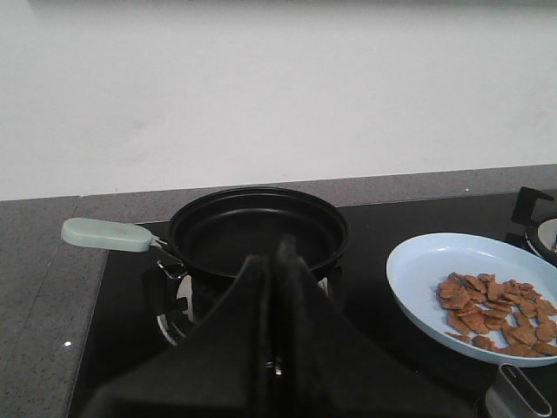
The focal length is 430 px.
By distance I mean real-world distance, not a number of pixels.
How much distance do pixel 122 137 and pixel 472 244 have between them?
476mm

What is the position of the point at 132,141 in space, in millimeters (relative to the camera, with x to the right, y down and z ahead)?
(-209, -69, 610)

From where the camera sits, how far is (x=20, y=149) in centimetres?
58.1

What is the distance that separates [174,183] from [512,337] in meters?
0.478

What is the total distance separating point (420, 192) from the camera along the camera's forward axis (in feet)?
2.212

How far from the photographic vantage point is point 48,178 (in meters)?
0.608

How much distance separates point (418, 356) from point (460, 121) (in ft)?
1.547

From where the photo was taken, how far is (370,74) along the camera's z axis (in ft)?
2.113

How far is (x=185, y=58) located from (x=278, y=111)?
0.151 metres

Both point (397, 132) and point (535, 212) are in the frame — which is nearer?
point (535, 212)

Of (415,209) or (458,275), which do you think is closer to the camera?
(458,275)

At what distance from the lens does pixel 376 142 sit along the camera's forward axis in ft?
2.300

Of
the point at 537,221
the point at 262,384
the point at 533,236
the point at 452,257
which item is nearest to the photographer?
the point at 262,384

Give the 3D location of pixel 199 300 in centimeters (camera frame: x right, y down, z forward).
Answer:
(-7.0, 9.7, 37.6)

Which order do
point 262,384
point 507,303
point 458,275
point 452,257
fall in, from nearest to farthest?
point 262,384, point 507,303, point 458,275, point 452,257

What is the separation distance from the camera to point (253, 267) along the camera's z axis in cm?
10.9

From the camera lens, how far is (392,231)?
1.849 ft

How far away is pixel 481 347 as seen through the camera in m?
0.365

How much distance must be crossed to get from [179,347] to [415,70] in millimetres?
663

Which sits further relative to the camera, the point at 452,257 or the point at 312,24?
the point at 312,24

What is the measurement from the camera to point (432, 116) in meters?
0.701

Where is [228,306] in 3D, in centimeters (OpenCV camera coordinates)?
(-1.0, 2.4, 8.8)

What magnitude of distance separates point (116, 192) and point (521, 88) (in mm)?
672
